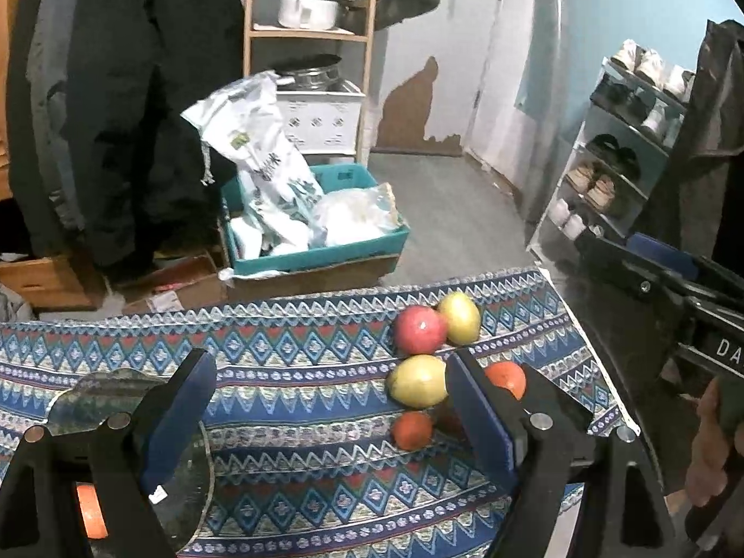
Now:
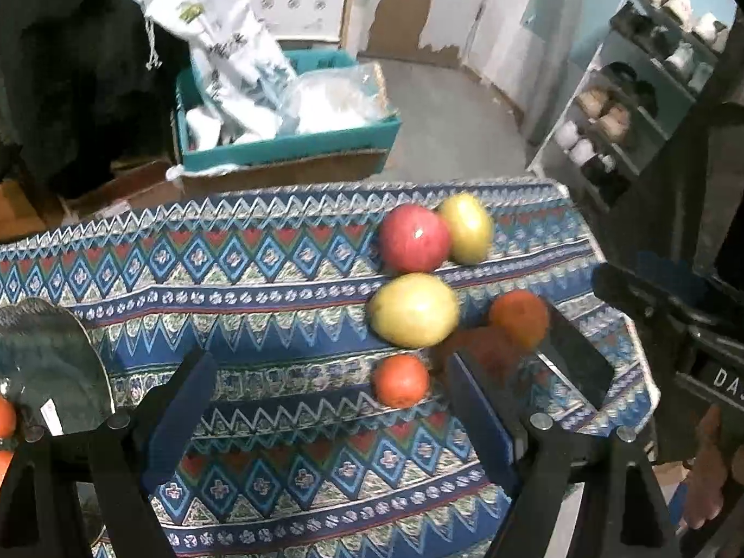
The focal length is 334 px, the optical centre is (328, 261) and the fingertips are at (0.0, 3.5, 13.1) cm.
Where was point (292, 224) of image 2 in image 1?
[329, 322]
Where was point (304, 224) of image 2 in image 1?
[338, 322]
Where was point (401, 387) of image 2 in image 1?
[412, 435]
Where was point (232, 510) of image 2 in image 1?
[291, 524]
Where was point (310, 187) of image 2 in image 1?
[340, 293]
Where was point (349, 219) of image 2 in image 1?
[371, 317]
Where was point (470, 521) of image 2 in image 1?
[470, 530]
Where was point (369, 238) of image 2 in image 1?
[386, 331]
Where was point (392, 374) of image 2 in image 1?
[405, 426]
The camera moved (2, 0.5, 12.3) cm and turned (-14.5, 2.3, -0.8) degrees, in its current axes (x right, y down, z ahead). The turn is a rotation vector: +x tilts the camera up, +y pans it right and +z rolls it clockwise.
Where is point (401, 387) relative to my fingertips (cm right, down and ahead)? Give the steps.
Match in image 1: (412, 435)
Lens distortion: too large to triangulate
Depth ≈ 24.7 cm
Right of the camera ≈ 5.7 cm
Down from the camera ≈ 10.0 cm
Offset = (right, down, depth) - fingertips = (5.7, 10.0, 24.7) - (0.0, 3.5, 13.1) = (5.7, 6.5, 11.6) cm
Between the fingers? no
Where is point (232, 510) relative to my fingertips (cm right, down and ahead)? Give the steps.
Match in image 1: (291, 524)
Lens distortion: too large to triangulate
Depth ≈ 19.0 cm
Right of the camera ≈ -7.2 cm
Down from the camera ≈ 18.6 cm
Offset = (right, down, depth) - fingertips = (-7.2, 18.6, 19.0) - (0.0, 3.5, 13.1) = (-7.2, 15.1, 5.9) cm
Between the fingers? no
